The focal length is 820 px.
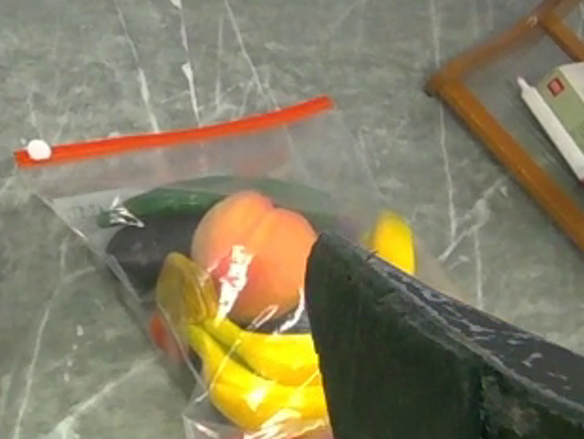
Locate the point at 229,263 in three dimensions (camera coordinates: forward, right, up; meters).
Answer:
(0.459, -0.036, -0.024)

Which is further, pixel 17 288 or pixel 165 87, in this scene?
pixel 165 87

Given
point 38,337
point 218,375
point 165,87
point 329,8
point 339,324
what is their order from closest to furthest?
point 339,324 < point 218,375 < point 38,337 < point 165,87 < point 329,8

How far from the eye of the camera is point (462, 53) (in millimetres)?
726

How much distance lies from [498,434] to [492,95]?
698 mm

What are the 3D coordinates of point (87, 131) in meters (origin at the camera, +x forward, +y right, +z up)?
(0.571, -0.146, 0.062)

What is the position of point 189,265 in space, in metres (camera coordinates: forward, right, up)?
(0.457, -0.058, -0.026)

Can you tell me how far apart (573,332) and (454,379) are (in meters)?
0.62

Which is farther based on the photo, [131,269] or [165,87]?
[165,87]

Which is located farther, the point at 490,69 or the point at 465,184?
the point at 490,69

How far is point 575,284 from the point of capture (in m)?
0.70

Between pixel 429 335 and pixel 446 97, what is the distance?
641 mm

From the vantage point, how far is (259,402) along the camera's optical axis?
441 millimetres

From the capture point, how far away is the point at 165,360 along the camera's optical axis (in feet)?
1.69

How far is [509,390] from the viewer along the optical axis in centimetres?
8.6

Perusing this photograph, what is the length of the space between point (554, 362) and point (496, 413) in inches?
0.53

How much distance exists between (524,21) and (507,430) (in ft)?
2.37

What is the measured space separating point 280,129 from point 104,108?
14.1 cm

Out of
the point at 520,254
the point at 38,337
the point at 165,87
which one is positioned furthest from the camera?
the point at 520,254

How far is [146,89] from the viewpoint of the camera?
2.005 feet

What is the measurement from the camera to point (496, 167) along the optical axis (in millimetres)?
728

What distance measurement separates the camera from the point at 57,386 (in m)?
0.48

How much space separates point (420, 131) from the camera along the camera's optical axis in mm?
714
